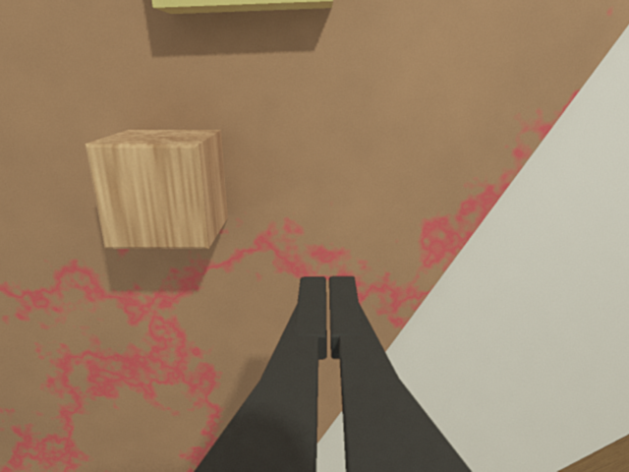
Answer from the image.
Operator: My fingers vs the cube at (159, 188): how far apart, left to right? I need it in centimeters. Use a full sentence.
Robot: I need to move sideways to line up with the cube at (159, 188), and the move is 6.5cm left.
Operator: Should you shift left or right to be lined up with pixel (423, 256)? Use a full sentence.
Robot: Relative to the end effector, pixel (423, 256) falls on the right.
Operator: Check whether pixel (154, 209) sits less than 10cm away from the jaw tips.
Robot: yes
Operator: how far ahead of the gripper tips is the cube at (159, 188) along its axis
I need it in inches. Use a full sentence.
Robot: The along-axis distance from the fingertips to the cube at (159, 188) works out to 1.5in.
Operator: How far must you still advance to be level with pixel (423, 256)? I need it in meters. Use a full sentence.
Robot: Pixel (423, 256) lies ahead of the gripper tips, along the gripper axis, by 0.084m.
